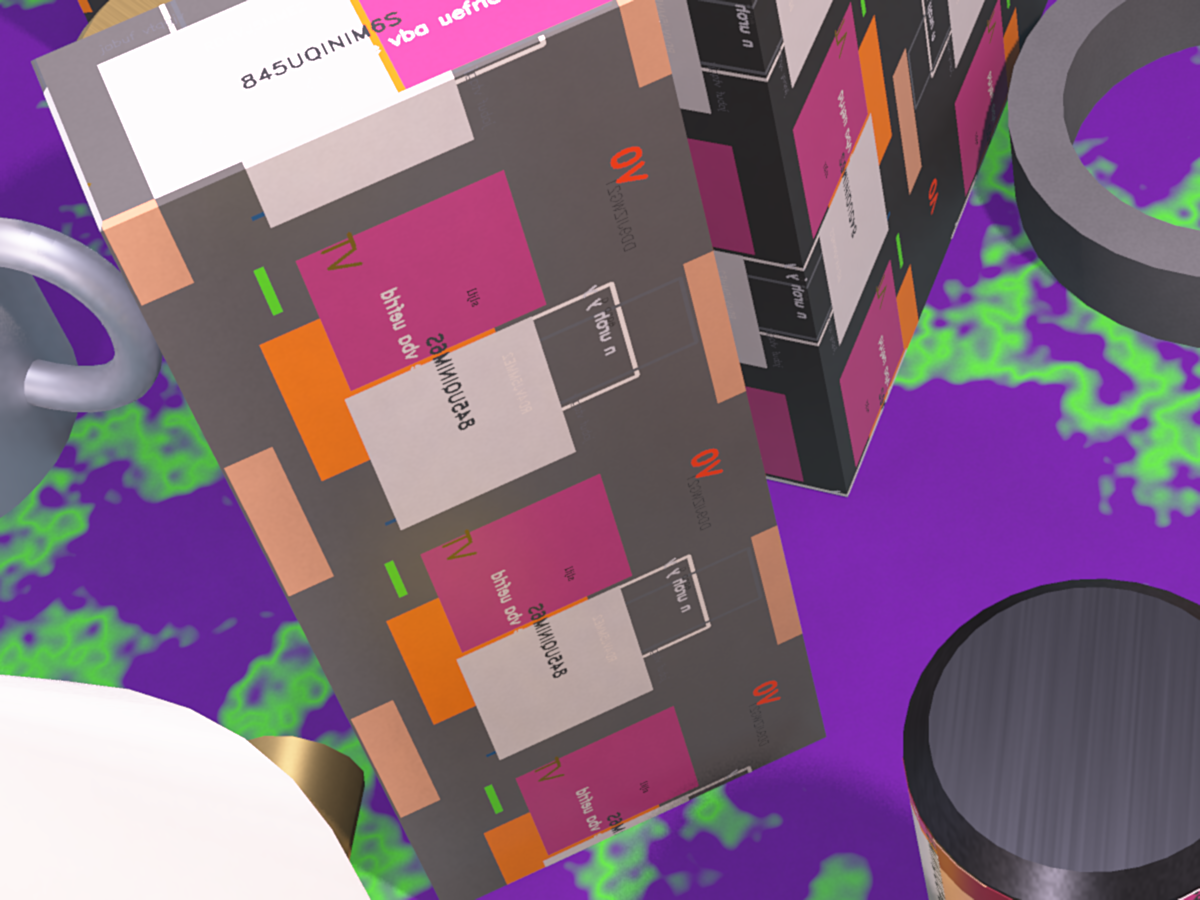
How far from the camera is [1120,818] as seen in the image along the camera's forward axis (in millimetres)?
377

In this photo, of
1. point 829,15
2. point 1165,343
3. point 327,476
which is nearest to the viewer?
point 327,476

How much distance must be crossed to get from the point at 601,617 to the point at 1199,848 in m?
0.139

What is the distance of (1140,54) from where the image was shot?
62.7 cm

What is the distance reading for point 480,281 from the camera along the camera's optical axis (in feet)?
1.343

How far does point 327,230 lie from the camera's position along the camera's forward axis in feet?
1.277

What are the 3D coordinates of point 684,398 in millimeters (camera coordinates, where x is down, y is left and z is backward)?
(-8, -14, -449)

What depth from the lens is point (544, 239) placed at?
1.339 feet

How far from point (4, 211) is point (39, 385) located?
82 mm

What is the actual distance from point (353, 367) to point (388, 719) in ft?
0.300

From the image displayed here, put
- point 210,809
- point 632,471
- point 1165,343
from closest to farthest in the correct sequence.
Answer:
1. point 210,809
2. point 632,471
3. point 1165,343

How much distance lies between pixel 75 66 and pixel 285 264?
0.132 ft

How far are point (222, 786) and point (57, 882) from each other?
33 mm

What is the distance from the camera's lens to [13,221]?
0.562 meters

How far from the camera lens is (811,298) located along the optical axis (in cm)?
52.5

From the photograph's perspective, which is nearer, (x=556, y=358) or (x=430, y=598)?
(x=556, y=358)

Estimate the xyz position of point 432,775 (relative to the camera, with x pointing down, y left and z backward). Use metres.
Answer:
(0.058, 0.030, -0.501)

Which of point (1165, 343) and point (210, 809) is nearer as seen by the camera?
point (210, 809)

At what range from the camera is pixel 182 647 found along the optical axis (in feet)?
1.923

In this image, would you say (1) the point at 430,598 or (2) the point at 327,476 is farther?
(1) the point at 430,598

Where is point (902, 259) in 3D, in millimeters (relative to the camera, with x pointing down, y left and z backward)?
(-39, -62, -578)

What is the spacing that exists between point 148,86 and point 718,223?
154mm

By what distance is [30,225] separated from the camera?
1.842ft
